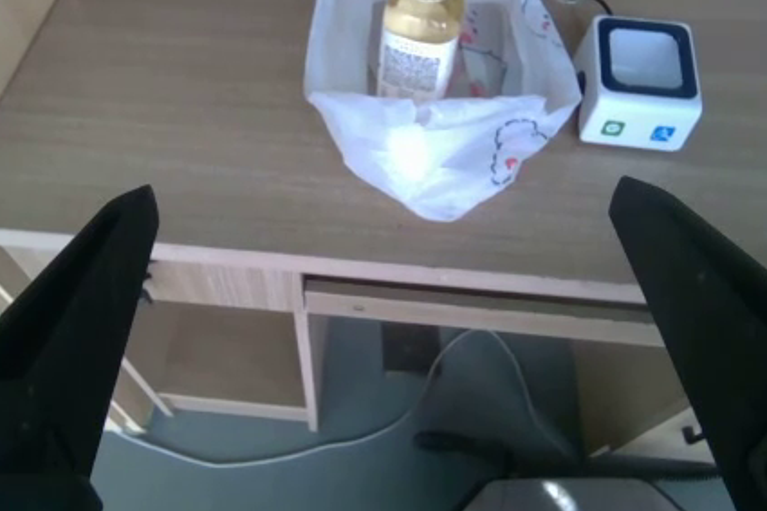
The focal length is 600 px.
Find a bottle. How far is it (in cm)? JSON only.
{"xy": [425, 2], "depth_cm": 45.5}
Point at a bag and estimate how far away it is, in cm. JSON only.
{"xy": [441, 150], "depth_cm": 45.5}
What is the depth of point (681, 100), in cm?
53.4
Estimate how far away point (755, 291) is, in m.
0.09
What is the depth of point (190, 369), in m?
1.09
